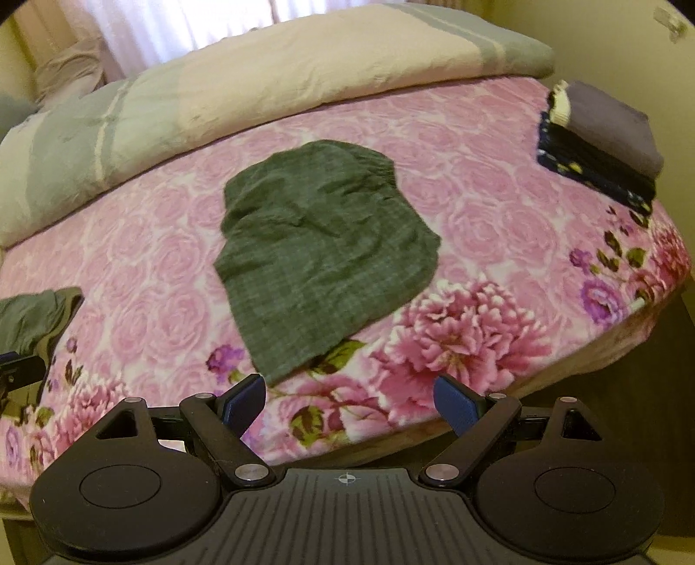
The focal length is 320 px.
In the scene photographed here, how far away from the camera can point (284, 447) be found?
0.396 m

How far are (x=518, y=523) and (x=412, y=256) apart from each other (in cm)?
46.5

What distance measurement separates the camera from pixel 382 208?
0.525 metres

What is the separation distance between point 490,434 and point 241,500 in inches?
2.38

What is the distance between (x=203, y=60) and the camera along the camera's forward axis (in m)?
0.836

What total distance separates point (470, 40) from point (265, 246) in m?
0.899

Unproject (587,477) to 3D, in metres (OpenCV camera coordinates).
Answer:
(0.052, 0.038, 0.048)

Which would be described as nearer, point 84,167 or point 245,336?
point 245,336

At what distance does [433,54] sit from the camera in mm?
693

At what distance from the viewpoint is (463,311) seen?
458 mm

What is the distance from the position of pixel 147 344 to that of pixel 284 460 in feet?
1.020

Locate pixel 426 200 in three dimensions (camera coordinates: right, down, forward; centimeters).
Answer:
(15.0, -18.5, 56.2)

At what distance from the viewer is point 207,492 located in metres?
0.050

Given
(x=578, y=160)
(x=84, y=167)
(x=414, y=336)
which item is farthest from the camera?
(x=84, y=167)

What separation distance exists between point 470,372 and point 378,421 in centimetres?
14.2

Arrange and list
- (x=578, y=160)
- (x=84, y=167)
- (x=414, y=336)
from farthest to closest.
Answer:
(x=84, y=167), (x=578, y=160), (x=414, y=336)

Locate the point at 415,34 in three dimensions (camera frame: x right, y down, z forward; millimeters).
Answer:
(224, -836, 745)

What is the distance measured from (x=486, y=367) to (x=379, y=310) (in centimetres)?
17.3

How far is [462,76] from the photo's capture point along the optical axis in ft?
2.480

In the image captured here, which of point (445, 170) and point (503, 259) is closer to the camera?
point (503, 259)

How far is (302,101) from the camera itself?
0.706 m

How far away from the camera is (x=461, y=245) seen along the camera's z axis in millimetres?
511

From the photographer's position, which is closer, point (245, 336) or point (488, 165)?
point (245, 336)
